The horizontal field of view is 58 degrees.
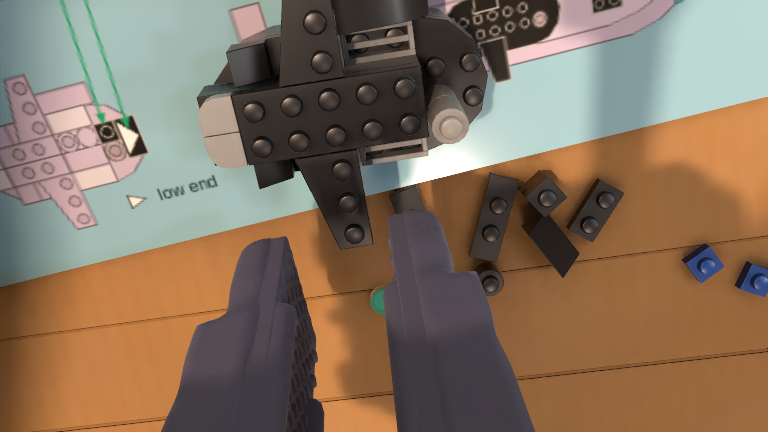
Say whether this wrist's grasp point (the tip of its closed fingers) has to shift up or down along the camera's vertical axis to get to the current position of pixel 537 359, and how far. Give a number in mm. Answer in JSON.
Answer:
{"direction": "down", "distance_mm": 28}

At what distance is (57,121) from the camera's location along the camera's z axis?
0.566ft

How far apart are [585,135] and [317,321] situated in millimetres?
90

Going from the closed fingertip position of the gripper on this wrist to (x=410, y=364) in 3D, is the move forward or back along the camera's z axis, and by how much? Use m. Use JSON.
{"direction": "back", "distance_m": 0.053}

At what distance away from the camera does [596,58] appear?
6.84 inches

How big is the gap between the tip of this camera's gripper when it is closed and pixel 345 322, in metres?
0.048

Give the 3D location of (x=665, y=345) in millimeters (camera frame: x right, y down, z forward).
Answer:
(82, 38, 201)

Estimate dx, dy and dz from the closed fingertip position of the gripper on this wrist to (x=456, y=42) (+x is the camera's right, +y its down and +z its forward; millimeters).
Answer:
(24, -53, 1)

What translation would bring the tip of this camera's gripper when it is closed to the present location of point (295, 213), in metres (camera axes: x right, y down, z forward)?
(-0.017, -0.015, 0.035)

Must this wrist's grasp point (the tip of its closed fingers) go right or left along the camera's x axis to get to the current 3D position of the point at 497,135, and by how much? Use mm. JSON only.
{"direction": "right", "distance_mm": 37}

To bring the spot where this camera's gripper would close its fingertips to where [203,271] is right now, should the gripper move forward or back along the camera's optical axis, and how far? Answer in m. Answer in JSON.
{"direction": "forward", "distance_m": 0.040}

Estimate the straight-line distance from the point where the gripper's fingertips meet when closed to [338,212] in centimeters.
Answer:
1.6

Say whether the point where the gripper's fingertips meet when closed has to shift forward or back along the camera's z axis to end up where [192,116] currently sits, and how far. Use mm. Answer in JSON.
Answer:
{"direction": "forward", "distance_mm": 21}

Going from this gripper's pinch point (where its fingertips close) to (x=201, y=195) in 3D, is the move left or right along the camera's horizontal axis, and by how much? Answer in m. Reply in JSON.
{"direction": "left", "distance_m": 0.041}

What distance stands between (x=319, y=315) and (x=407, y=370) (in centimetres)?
10.1

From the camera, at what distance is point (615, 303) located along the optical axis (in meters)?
0.197

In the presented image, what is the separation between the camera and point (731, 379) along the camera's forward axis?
204 mm

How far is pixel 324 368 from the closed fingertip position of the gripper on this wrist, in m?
0.058

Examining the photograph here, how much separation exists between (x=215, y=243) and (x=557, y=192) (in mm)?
93

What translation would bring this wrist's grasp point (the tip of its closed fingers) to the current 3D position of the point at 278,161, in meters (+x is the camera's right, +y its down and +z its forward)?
(-0.017, -0.027, 0.006)
